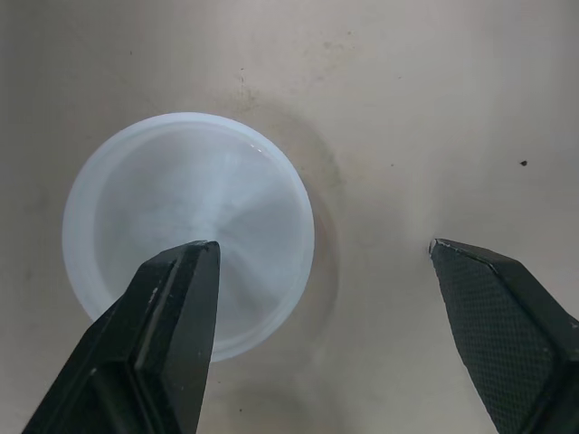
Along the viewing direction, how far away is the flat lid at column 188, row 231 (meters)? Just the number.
0.103
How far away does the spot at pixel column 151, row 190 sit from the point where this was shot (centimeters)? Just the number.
9.9
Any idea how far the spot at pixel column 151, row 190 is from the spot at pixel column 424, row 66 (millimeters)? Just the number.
85
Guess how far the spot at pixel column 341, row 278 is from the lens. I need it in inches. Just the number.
4.0
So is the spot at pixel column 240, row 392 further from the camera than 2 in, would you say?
yes
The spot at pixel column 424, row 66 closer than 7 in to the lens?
yes
